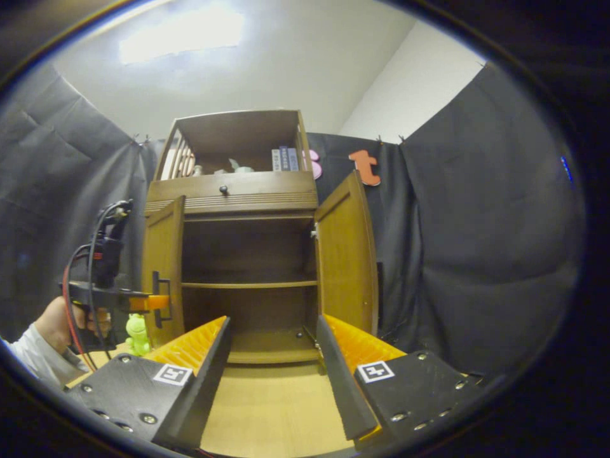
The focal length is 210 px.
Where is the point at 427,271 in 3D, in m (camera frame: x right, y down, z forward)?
(0.727, 0.270, 1.011)

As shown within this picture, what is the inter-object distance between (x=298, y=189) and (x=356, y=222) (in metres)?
0.28

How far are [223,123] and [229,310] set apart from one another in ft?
3.22

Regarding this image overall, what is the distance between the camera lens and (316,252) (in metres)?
0.58

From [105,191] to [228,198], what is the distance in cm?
69.5

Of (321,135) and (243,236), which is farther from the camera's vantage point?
(321,135)

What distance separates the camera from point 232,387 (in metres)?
0.40

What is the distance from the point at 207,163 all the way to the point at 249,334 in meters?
1.00

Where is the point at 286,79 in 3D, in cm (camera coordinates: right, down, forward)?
(-10.3, -183.4, 163.5)

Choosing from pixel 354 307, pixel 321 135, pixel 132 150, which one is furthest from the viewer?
pixel 321 135

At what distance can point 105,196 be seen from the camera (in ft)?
1.91

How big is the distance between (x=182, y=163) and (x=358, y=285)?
91.9 cm

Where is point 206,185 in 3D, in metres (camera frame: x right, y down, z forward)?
(-0.290, -0.152, 0.546)

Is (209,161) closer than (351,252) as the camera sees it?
No

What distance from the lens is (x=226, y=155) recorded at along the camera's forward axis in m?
1.00

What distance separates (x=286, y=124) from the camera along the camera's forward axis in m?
0.87

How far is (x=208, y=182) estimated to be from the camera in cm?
55.0

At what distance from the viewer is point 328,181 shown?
3.779 ft

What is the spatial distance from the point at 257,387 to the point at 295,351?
0.21m

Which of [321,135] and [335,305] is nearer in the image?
[335,305]

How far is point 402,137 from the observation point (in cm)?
142.4

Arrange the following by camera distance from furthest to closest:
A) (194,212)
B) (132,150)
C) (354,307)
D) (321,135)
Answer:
1. (321,135)
2. (132,150)
3. (194,212)
4. (354,307)

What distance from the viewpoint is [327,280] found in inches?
20.02
